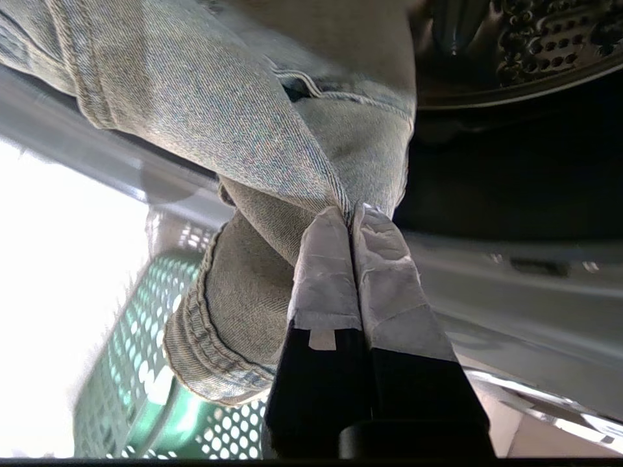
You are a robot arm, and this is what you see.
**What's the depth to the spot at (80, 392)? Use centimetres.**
66.7

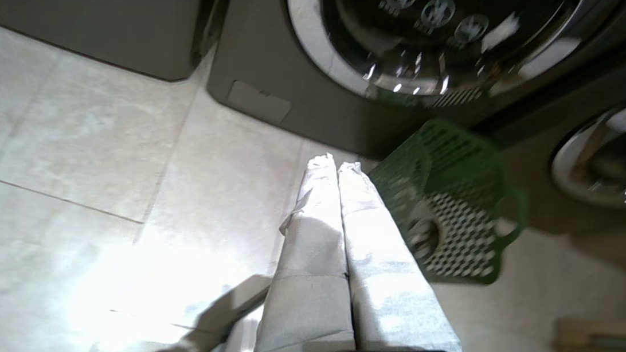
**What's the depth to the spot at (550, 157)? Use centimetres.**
97.0

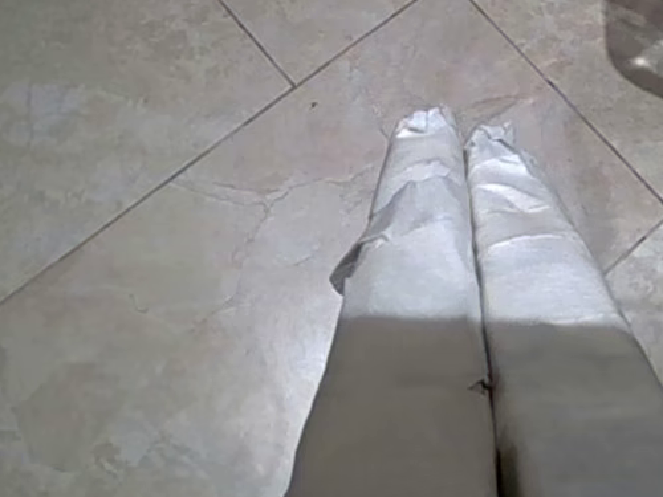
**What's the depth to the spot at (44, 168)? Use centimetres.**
90.2

